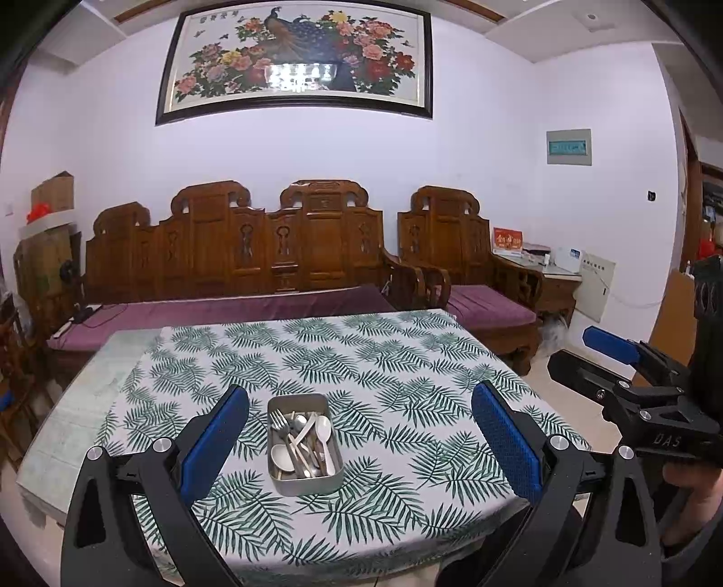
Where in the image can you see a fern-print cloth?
[407, 375]

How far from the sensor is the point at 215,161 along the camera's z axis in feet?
4.394

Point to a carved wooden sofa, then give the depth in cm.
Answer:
(253,271), 152.4 cm

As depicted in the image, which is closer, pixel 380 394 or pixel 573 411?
pixel 380 394

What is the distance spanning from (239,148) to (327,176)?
1.892ft

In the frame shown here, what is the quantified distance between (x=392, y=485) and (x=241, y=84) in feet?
6.550

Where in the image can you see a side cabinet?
(547, 285)

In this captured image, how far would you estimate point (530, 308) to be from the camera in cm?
145.7

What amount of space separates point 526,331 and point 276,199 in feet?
5.326

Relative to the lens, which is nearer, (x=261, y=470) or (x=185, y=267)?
(x=261, y=470)

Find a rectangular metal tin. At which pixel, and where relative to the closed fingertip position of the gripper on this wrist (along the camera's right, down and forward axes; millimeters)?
(308, 484), offset (-81, 243, 235)

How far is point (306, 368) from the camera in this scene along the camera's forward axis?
2.372 feet

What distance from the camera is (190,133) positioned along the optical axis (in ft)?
4.015

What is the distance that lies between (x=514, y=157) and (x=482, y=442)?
2117 millimetres

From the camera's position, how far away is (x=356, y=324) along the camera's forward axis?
98.0 centimetres

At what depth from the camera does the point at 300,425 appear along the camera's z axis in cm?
51.2

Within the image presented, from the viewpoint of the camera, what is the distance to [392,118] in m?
1.469

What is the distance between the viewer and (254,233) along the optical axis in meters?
1.500

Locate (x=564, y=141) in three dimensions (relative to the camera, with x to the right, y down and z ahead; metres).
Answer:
(1.594, -1.307, 1.447)

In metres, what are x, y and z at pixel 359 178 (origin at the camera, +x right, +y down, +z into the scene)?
(-0.010, -0.790, 1.579)

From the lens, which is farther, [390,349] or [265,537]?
[390,349]

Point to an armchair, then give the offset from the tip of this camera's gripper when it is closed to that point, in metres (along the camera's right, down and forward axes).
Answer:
(470, 289), offset (0.698, -0.148, 1.547)
